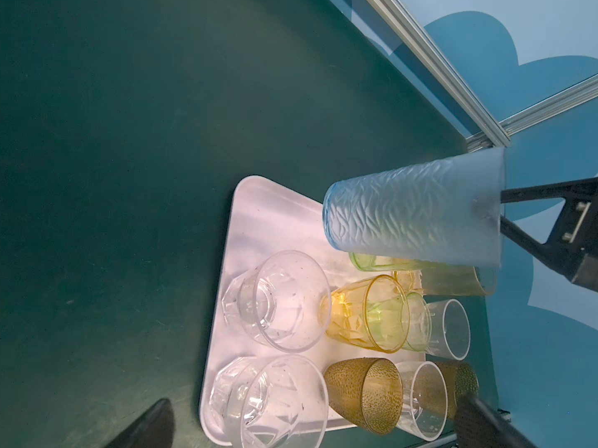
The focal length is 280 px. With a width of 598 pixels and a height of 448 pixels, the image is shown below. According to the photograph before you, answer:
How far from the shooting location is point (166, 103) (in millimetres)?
305

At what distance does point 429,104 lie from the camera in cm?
71.5

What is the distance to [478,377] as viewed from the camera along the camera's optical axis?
58.9 cm

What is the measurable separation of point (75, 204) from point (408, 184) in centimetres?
26.7

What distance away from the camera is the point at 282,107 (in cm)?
40.3

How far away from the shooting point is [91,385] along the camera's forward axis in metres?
0.214

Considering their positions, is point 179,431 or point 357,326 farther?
point 357,326

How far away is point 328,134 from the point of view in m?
0.449

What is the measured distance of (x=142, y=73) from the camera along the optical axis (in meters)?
0.298

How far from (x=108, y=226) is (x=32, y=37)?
0.154 metres

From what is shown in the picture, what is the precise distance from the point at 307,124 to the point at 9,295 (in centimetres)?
36.0

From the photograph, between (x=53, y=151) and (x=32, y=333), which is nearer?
(x=32, y=333)

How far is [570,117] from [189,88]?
88.5 centimetres

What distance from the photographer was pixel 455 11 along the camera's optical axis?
578 millimetres

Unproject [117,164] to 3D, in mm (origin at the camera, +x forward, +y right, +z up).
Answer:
(264, -162, 48)

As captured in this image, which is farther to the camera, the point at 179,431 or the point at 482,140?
the point at 482,140

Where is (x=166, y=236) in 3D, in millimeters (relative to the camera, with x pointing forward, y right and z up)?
(273, -126, -12)

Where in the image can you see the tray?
[262, 215]
